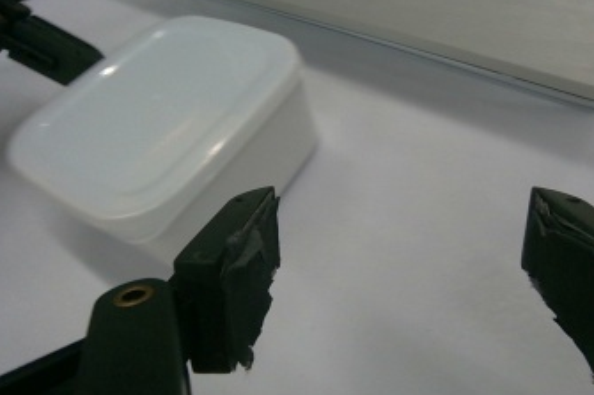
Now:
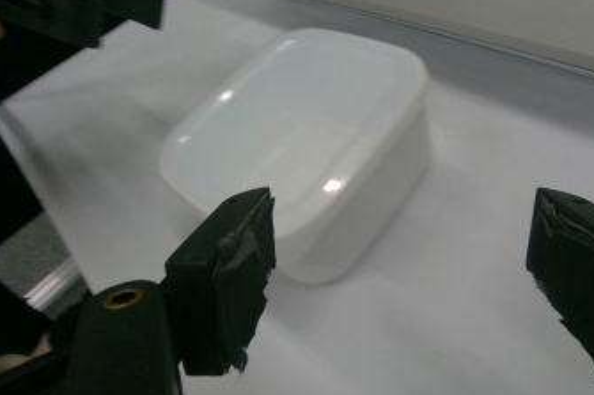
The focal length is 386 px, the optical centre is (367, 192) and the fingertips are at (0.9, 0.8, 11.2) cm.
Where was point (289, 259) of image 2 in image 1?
[154, 236]
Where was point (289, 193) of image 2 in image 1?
[154, 171]
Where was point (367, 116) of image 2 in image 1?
[238, 95]
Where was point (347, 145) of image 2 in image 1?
[215, 123]
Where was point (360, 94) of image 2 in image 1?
[233, 76]
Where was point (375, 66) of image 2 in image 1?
[249, 50]
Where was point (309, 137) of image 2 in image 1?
[179, 117]
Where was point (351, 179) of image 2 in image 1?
[218, 154]
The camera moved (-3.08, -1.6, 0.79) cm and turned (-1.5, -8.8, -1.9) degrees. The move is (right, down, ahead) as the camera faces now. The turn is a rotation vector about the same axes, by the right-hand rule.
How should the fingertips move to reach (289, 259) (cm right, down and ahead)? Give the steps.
Match in image 1: (154, 236)
Lens distortion: small
Without the rotation = (154, 236) rotated by (1.5, 8.8, 1.9) degrees = (225, 217)
Shift in x = 225 - 289 = -64 px
Pixels from centre = 225 - 367 = -142 px
Depth = (focal length × move right - pixels from centre × move ahead) / shift = (386 × (-3.08) - (-142) × 0.79) / (-64) = (-1188.88 - (-112.18)) / (-64) = -1076.7 / (-64) = 16.8 cm
Right of the camera = (x - centre x) × depth / focal length = (289 - 367) × 16.8 / 386 = -3.4 cm
Down from the camera = (y - centre y) × depth / focal length = (259 - 192) × 16.8 / 386 = 2.9 cm
From the fingertips = (right, down, depth) - fingertips = (-3.4, 2.9, 16.8) - (0.9, 0.8, 11.2) = (-4.3, 2.1, 5.6) cm
Between the fingers? no
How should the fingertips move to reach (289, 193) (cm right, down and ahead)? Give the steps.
Match in image 1: (154, 171)
Lens distortion: small
Without the rotation = (154, 171) rotated by (1.5, 8.8, 1.9) degrees = (226, 157)
Shift in x = 226 - 289 = -63 px
Pixels from centre = 226 - 367 = -141 px
Depth = (focal length × move right - pixels from centre × move ahead) / shift = (386 × (-3.08) - (-141) × 0.79) / (-63) = (-1188.88 - (-111.39)) / (-63) = -1077.49 / (-63) = 17.1 cm
Right of the camera = (x - centre x) × depth / focal length = (289 - 367) × 17.1 / 386 = -3.5 cm
Down from the camera = (y - centre y) × depth / focal length = (193 - 192) × 17.1 / 386 = 0.0 cm
From the fingertips = (right, down, depth) - fingertips = (-3.5, 0.0, 17.1) - (0.9, 0.8, 11.2) = (-4.4, -0.8, 5.9) cm
Between the fingers? no
